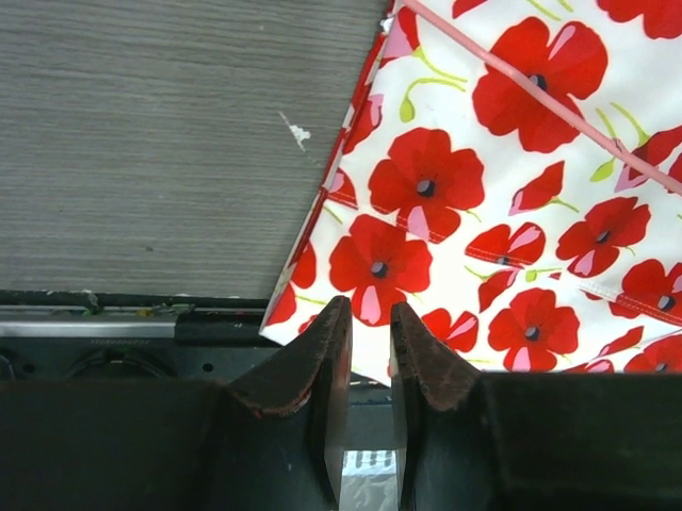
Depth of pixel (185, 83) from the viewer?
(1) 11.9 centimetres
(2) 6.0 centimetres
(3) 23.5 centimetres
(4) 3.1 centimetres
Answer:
3
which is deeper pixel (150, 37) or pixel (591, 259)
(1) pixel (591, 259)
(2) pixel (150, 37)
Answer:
1
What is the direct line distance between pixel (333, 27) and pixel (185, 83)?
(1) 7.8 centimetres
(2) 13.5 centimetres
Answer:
1
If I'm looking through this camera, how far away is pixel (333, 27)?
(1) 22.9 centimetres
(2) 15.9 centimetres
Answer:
1
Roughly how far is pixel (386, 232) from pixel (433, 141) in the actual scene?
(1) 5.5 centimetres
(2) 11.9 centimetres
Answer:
1
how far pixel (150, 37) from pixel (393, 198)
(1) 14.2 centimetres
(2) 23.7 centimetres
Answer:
1
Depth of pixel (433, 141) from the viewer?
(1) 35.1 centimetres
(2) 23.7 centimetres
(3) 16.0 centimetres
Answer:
2
